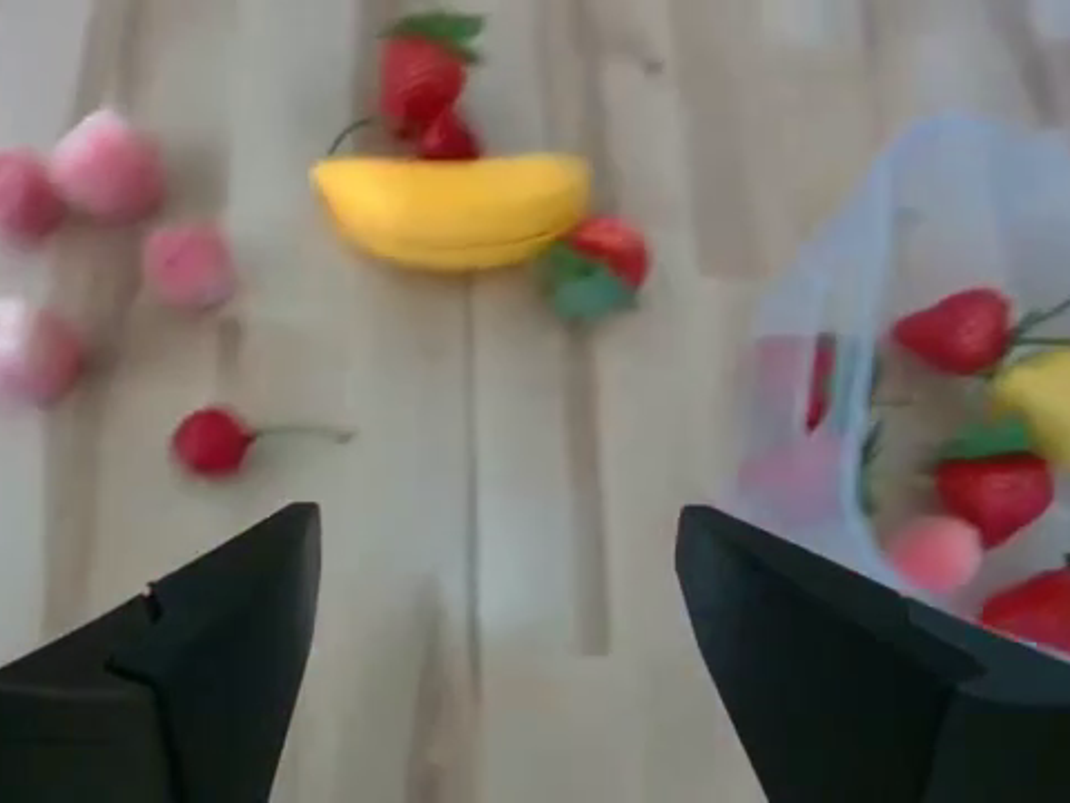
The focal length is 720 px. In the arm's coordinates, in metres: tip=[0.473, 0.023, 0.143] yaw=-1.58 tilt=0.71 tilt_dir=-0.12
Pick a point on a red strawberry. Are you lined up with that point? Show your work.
Red strawberry: pixel (997, 489)
Going straight down, the gripper lands at: (429, 610)
Gap right in the picture ≈ 0.184 m
Gap up in the picture ≈ 0.037 m
Picture right, in the arm's axes = (cos(yaw), sin(yaw)) = (cos(-1.58), sin(-1.58)) = (-0.009, -1.000)
Picture up, in the arm's axes = (-sin(yaw), cos(yaw)) = (1.000, -0.009)
Move = gap right × picture right + gap up × picture up = 0.184 × (-0.009, -1.000) + 0.037 × (1.000, -0.009) = (0.035, -0.184) m
New position = tip + move = (0.473, 0.023) + (0.035, -0.184) = (0.508, -0.161) m
Length of the move = √(0.035² + (-0.184)²) = 0.187 m
Lined up (within 0.02 m)? 0.187 ≥ 0.02, so no
